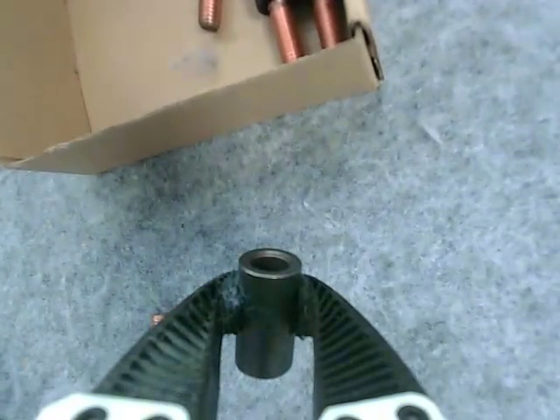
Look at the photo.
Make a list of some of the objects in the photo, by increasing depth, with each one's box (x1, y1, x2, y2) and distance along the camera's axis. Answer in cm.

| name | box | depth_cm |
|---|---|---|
| copper threaded bolt | [313, 0, 343, 48] | 15.1 |
| copper threaded bolt | [269, 0, 304, 63] | 15.6 |
| cardboard box | [0, 0, 382, 173] | 20.0 |

